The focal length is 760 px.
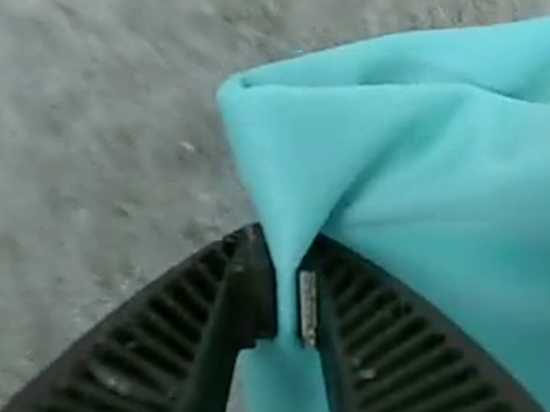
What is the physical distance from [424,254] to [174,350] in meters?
0.057

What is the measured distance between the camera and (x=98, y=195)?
0.638ft

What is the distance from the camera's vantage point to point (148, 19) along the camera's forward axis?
206 millimetres

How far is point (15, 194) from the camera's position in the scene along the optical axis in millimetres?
189

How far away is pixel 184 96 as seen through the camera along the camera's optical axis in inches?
8.06

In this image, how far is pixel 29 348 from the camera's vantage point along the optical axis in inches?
7.24

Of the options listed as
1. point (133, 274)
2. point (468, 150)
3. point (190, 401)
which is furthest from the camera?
point (133, 274)

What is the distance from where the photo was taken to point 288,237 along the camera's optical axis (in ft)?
0.433

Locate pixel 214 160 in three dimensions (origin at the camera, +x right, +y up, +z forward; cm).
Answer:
(-1.6, 1.2, 20.4)

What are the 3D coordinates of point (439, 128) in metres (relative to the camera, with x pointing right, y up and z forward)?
(0.030, 0.014, 0.138)

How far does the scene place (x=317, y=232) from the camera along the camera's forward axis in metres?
0.134

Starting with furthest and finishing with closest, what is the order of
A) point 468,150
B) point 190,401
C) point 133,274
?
1. point 133,274
2. point 468,150
3. point 190,401

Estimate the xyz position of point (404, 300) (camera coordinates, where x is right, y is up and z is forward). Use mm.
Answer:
(18, -13, 109)

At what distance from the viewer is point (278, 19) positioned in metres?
0.216

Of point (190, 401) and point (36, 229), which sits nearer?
point (190, 401)

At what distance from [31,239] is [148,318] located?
9.0 centimetres

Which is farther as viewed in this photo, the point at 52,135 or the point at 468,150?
the point at 52,135

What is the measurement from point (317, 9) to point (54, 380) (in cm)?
15.1

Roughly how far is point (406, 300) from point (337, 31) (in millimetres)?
129

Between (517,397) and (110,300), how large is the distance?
121 millimetres

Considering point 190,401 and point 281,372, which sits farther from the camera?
point 281,372

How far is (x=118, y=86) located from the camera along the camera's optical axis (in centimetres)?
20.1

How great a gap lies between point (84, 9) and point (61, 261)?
6.6 cm
